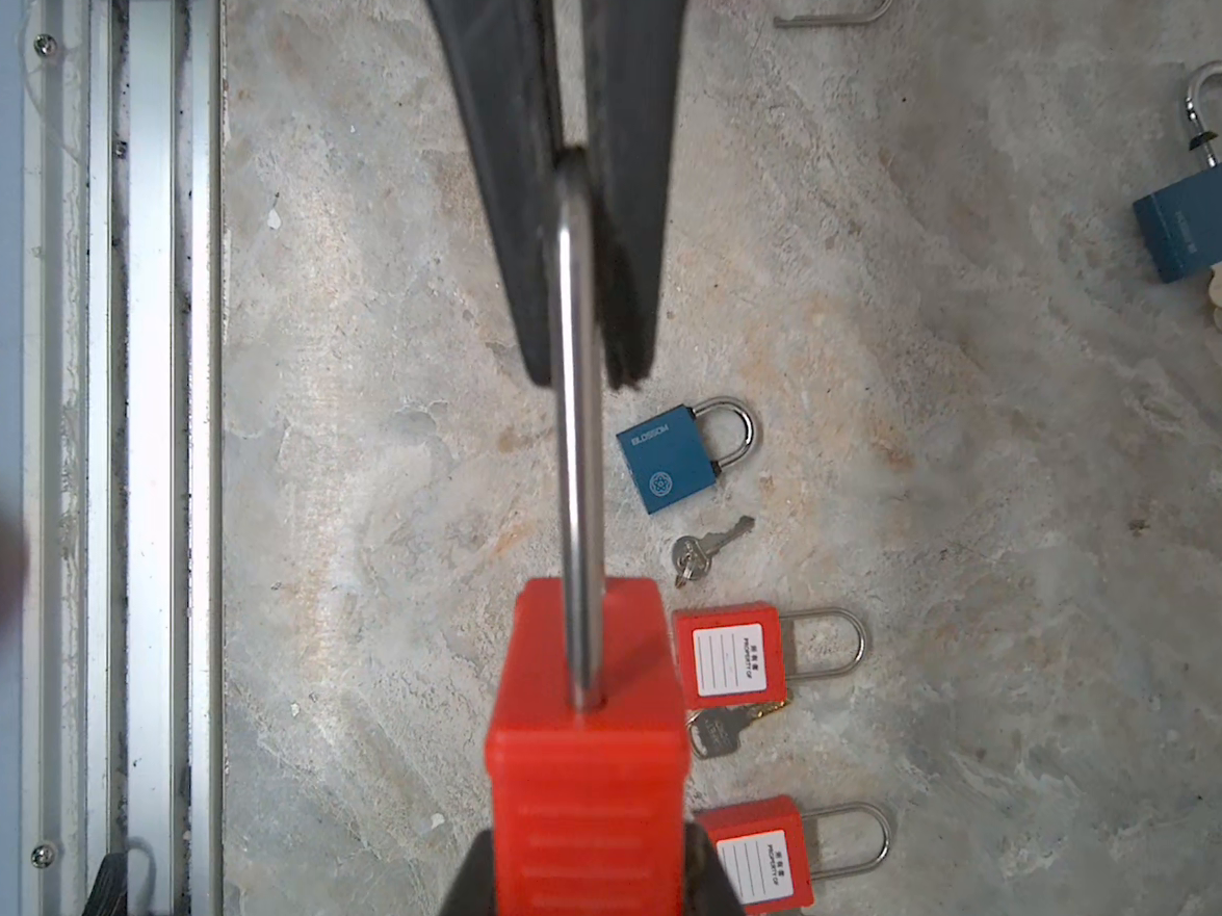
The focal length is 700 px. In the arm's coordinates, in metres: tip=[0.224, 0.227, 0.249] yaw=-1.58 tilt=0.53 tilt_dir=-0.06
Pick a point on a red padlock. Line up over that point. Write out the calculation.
Red padlock: pixel (757, 832)
Going straight down, the gripper lands at: (564, 873)
Error right in the image ≈ 0.091 m
Error up in the image ≈ -0.086 m, ignoring height (the point only appears above the landing spot because of the viewpoint)
Image right, in the arm's axes = (cos(yaw), sin(yaw)) = (cos(-1.58), sin(-1.58)) = (-0.009, -1.000)
Image up, in the arm's axes = (-sin(yaw), cos(yaw)) = (1.000, -0.009)
Move = error right × image right + error up × image up = 0.091 × (-0.009, -1.000) + (-0.086) × (1.000, -0.009) = (-0.087, -0.090) m
Goal = tip + move = (0.224, 0.227) + (-0.087, -0.090) = (0.137, 0.137) m
Distance to move = √((-0.087)² + (-0.090)²) = 0.125 m
Lined up before moving (within 0.02 m)? 0.125 ≥ 0.02, so no
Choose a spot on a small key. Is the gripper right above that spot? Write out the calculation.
Small key: pixel (695, 550)
Going straight down, the gripper lands at: (564, 873)
Error right in the image ≈ 0.068 m
Error up in the image ≈ 0.030 m
Image right, in the arm's axes = (cos(yaw), sin(yaw)) = (cos(-1.58), sin(-1.58)) = (-0.009, -1.000)
Image up, in the arm's axes = (-sin(yaw), cos(yaw)) = (1.000, -0.009)
Move = error right × image right + error up × image up = 0.068 × (-0.009, -1.000) + 0.030 × (1.000, -0.009) = (0.029, -0.068) m
Goal = tip + move = (0.224, 0.227) + (0.029, -0.068) = (0.253, 0.159) m
Distance to move = √(0.029² + (-0.068)²) = 0.074 m
Lined up (within 0.02 m)? 0.074 ≥ 0.02, so no
